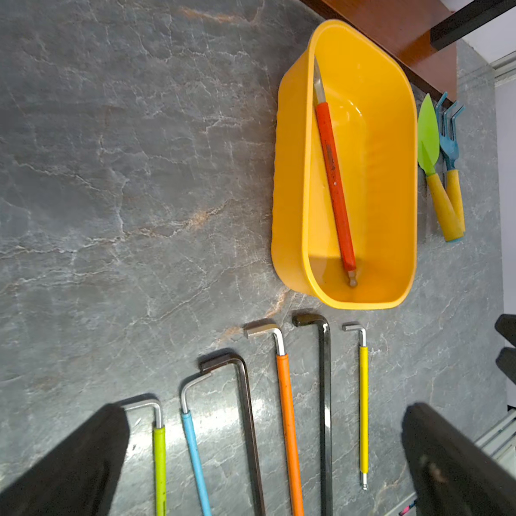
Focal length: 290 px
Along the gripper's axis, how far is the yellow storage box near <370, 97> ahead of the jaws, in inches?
12.5 in
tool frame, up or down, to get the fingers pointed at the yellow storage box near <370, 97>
up
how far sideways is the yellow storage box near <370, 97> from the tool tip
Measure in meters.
right 0.129 m
